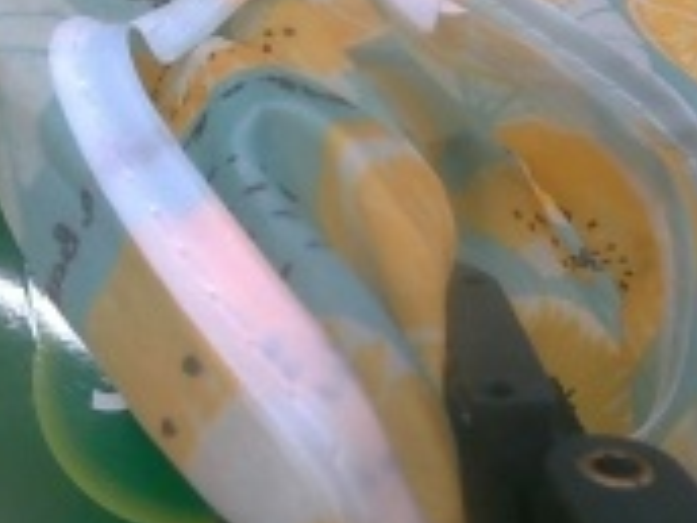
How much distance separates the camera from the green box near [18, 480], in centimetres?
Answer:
Around 10.6 centimetres
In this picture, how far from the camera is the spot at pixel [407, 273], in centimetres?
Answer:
Around 9.6 centimetres
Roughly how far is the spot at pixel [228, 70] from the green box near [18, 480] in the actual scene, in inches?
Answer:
Around 2.5 inches
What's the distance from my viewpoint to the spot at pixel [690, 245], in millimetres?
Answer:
Around 166 millimetres
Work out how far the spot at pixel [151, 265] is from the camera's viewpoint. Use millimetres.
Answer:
Around 77 millimetres
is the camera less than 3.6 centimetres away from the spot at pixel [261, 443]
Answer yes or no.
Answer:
No
